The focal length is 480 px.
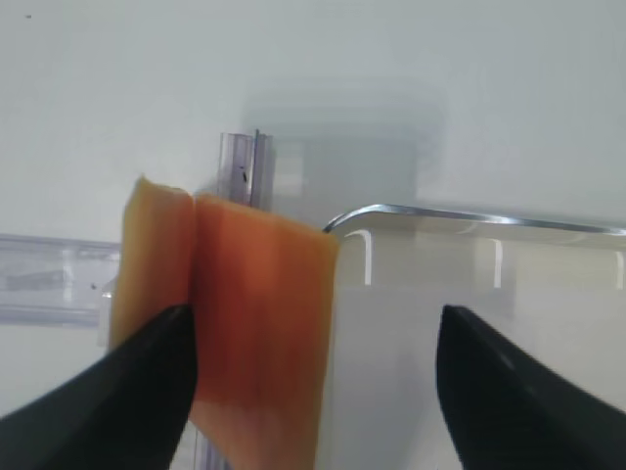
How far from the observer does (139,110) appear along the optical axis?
193 millimetres

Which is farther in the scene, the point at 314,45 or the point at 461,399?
the point at 314,45

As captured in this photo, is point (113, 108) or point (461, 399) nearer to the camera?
point (461, 399)

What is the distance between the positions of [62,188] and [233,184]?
6.7cm

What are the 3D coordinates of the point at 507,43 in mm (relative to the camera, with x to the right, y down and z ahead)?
(83, -73, 208)

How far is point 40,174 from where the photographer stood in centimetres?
19.0

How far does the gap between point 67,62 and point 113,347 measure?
0.14 meters

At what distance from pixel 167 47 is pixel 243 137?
4.6cm

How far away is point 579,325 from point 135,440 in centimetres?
20.4

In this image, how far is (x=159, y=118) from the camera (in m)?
0.20

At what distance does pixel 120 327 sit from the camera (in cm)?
10.2

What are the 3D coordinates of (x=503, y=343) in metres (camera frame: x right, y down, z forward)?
(0.038, 0.026, 0.096)

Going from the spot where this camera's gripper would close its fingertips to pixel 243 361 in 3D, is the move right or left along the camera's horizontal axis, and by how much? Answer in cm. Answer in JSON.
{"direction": "left", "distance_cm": 2.1}

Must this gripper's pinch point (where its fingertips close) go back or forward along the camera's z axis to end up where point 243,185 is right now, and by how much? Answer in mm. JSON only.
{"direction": "forward", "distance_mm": 74}

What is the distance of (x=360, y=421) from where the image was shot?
0.21 metres

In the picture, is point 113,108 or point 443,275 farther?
point 443,275

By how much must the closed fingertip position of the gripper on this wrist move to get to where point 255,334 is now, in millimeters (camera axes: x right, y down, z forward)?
(-17, 5, 10)

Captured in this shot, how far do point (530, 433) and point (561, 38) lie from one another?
189 millimetres

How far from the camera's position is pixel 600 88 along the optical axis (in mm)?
213

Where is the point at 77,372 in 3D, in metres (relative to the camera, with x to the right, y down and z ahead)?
(-0.096, 0.065, 0.197)

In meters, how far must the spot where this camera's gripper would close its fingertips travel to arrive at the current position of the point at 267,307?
0.02

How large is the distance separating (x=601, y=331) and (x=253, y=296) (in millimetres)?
176

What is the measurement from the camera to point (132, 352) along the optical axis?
92 mm

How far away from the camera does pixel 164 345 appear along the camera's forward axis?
99mm

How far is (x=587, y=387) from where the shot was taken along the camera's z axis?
8.75 inches
